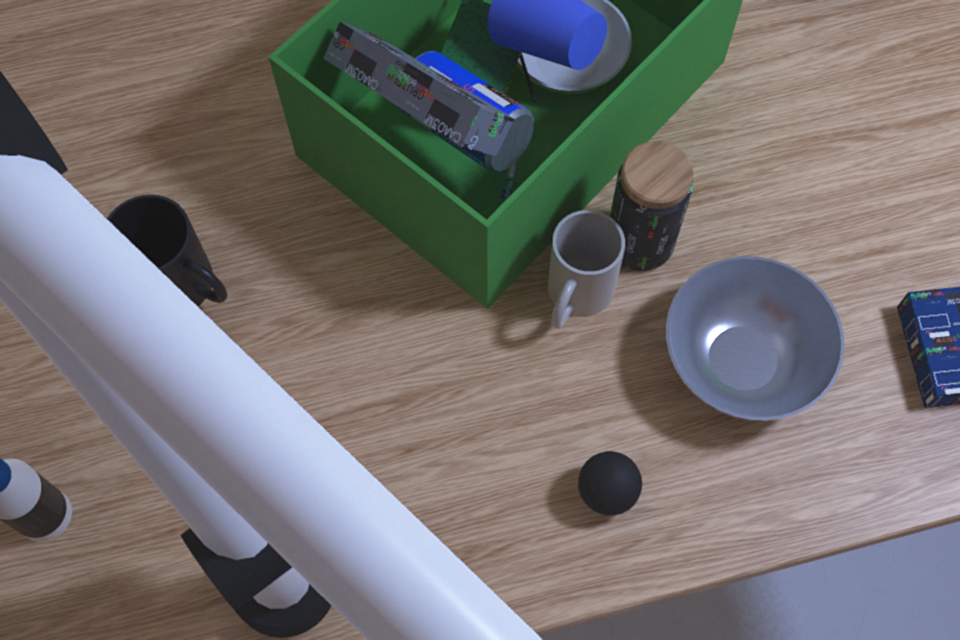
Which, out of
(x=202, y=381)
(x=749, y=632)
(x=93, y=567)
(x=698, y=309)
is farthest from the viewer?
(x=749, y=632)

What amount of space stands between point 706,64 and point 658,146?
20.0 cm

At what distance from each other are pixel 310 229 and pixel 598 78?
1.106ft

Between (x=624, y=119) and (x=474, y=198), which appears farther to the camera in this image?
(x=474, y=198)

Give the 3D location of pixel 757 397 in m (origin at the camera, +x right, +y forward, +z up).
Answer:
(0.258, 1.119, -0.072)

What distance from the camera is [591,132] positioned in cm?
106.6

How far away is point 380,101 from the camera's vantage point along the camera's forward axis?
1.253 meters

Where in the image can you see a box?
[419, 90]

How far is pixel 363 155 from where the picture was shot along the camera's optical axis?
1.090 meters

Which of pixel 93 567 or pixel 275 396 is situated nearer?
pixel 275 396

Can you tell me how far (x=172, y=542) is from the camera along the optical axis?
107.5 centimetres

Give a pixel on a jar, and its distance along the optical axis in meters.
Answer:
(651, 202), 1.052 meters

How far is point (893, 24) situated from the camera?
129.2cm

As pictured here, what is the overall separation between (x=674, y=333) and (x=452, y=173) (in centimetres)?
28.3

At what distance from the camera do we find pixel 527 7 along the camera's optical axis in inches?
44.22

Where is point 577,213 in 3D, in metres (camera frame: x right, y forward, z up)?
(0.089, 1.096, 0.097)

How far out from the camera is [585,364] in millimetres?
1140

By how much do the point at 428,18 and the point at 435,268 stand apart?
27.5cm

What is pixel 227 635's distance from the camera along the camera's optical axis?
1042 millimetres
